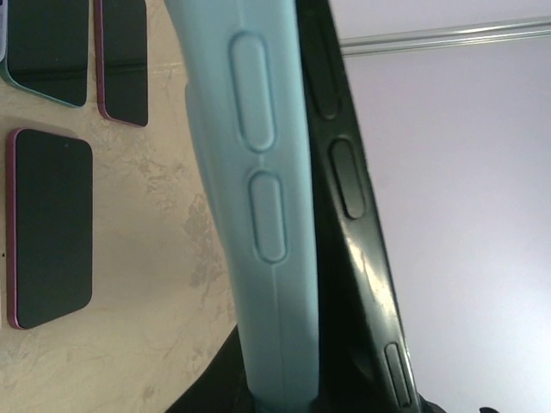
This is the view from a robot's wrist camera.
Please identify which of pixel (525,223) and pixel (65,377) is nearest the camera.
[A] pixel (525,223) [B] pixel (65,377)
B
